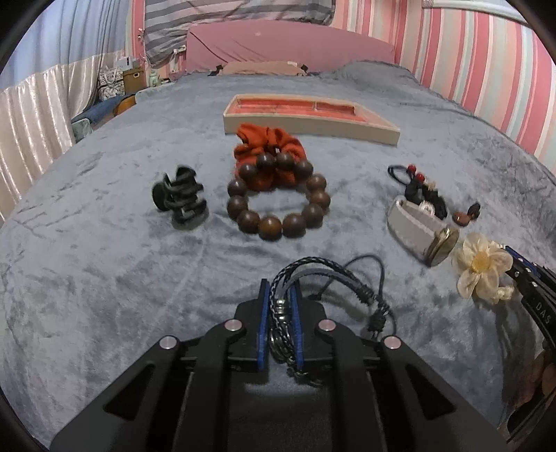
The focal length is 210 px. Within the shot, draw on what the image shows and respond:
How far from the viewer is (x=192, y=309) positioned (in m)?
0.120

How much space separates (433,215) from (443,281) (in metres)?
0.084

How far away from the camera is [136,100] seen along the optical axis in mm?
1349

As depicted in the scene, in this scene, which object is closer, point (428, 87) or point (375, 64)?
point (428, 87)

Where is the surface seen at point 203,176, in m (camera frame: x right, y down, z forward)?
(-0.086, -0.060, 0.231)

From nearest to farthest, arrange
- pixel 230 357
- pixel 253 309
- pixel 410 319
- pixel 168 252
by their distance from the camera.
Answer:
pixel 230 357
pixel 253 309
pixel 410 319
pixel 168 252

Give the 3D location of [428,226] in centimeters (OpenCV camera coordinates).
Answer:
(15.7, -0.1, 18.5)

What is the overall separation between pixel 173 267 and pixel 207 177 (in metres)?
0.124

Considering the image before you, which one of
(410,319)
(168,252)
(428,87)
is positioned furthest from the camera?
(428,87)

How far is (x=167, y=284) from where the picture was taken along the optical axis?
13.1cm

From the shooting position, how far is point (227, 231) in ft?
0.567

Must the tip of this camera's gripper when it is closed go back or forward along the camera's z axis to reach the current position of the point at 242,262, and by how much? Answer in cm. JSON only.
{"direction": "forward", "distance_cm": 2.1}

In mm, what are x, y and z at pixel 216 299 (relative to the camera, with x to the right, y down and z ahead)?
(-40, 46, 128)

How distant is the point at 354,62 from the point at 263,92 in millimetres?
1365

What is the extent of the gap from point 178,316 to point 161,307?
14 millimetres

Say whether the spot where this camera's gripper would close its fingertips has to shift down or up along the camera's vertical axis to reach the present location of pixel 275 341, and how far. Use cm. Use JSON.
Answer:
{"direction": "down", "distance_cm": 2.1}

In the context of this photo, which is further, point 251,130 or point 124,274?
point 251,130

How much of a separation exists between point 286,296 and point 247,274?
0.151 feet

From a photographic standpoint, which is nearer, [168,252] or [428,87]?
[168,252]

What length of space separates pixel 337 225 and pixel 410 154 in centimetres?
29.8

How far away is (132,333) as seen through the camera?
3.95 inches

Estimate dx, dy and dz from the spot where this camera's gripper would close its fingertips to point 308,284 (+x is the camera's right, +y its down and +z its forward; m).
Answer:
(0.020, 0.002, 0.005)

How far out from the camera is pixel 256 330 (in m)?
0.075

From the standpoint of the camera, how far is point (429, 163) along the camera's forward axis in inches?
12.79

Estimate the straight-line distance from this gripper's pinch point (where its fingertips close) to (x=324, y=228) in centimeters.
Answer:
7.1

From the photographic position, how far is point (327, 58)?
1.451 meters

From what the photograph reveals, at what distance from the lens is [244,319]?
83 millimetres
